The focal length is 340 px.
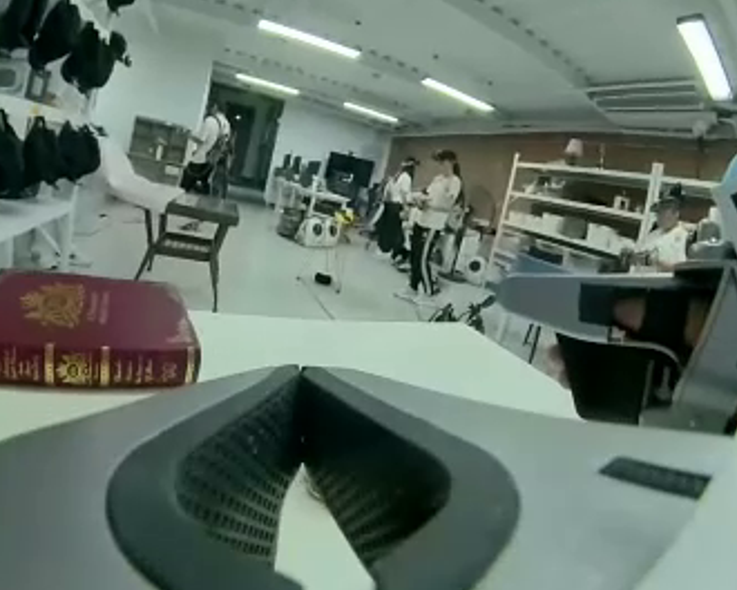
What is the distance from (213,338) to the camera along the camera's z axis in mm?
405

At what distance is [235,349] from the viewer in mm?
399

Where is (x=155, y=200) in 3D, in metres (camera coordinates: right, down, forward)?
(-1.193, -0.491, 1.600)

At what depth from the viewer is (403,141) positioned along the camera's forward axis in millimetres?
5116

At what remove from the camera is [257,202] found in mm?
4680

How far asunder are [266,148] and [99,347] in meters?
4.857

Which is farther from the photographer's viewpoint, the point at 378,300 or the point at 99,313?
the point at 378,300

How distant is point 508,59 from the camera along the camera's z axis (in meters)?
3.267

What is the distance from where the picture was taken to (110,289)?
0.323 meters

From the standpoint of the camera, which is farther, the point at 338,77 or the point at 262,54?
the point at 338,77

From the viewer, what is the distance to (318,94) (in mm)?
4313

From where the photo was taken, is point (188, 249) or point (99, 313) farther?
point (188, 249)

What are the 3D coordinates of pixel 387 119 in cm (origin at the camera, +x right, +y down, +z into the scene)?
(38.4, -272.4, 488.3)

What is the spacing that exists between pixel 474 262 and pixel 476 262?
0.032 meters

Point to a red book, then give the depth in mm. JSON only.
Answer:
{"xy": [74, 329], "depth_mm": 241}

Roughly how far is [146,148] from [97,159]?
3135mm

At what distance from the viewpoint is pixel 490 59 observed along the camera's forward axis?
3.402m

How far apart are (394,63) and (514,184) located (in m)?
2.460
